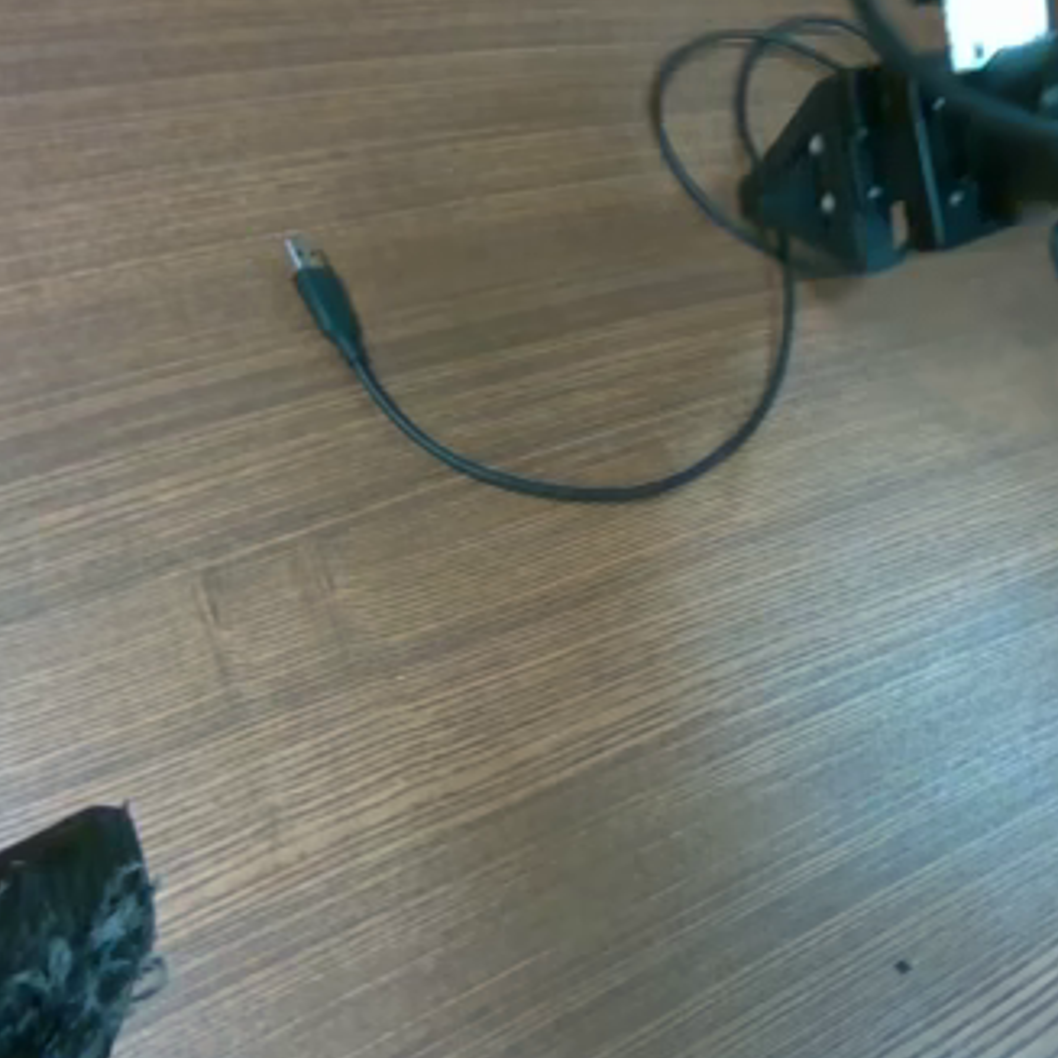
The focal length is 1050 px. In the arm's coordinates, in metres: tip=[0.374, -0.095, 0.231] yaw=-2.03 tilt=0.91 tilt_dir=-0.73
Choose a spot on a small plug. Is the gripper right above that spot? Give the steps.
Small plug: at (318, 286)
Spot straight below the gripper: (389, 927)
Error right in the picture ≈ -0.048 m
Error up in the picture ≈ 0.210 m
Picture right, in the arm's axes = (cos(yaw), sin(yaw)) = (cos(-2.03), sin(-2.03)) = (-0.443, -0.896)
Picture up, in the arm's axes = (-sin(yaw), cos(yaw)) = (0.896, -0.443)
Move = error right × picture right + error up × picture up = -0.048 × (-0.443, -0.896) + 0.210 × (0.896, -0.443) = (0.209, -0.050) m
Target = tip + move = (0.374, -0.095) + (0.209, -0.050) = (0.583, -0.145) m
Length of the move = √(0.209² + (-0.050)²) = 0.215 m
Lined up (within 0.02 m)? 0.215 ≥ 0.02, so no
